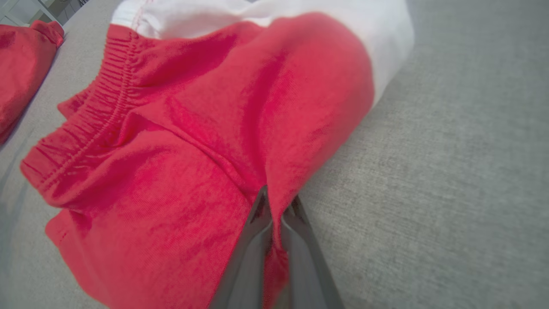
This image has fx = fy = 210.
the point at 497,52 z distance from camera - 3.9 inches.
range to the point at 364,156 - 4.0 inches.
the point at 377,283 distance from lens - 3.2 inches.
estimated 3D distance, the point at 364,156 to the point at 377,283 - 2.2 inches.
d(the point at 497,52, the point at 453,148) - 2.4 inches.
